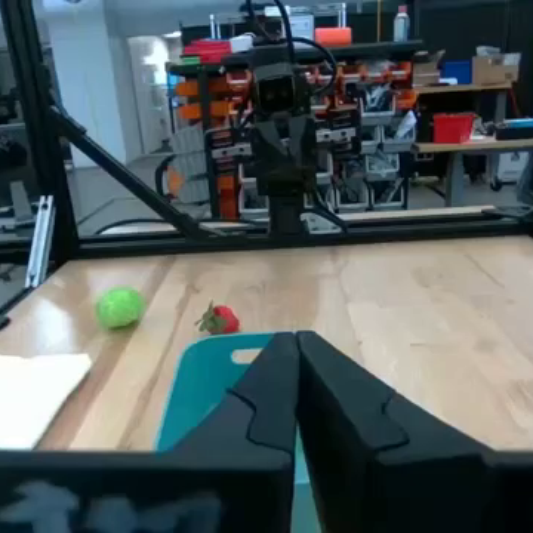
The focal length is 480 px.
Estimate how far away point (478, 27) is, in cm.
351.9
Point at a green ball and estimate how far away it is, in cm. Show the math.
Position in the image: (120, 305)
Endpoints: (97, 314), (143, 299)
Apparent span = sqrt((143 - 97)^2 + (314 - 299)^2) = 48 px
Real span ≈ 5.3 cm
Distance = focal length * real span / apparent span = 480 * 5.3 / 48 = 53.0 cm
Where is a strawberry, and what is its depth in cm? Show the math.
Position in the image: (219, 323)
Endpoints: (203, 316), (238, 324)
Apparent span = sqrt((238 - 203)^2 + (324 - 316)^2) = 36 px
Real span ≈ 3.7 cm
Distance = focal length * real span / apparent span = 480 * 3.7 / 36 = 49.3 cm
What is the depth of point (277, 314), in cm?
54.9
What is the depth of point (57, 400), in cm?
39.9
